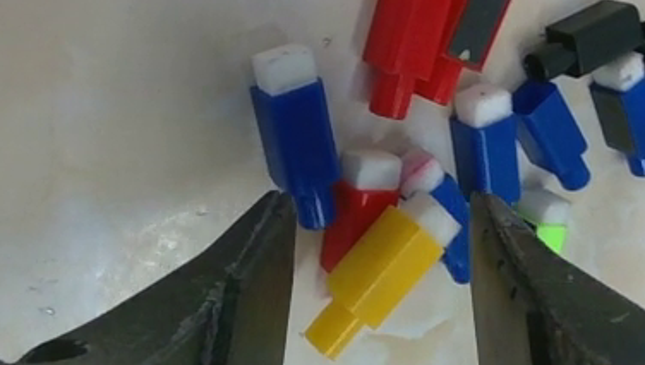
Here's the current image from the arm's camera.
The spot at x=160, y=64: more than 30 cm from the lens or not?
No.
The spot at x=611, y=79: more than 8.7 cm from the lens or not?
Yes.
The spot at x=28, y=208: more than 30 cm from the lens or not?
No.
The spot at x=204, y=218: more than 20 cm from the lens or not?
No.
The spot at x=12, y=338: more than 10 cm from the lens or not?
Yes.
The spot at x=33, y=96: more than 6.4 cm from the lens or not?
Yes.
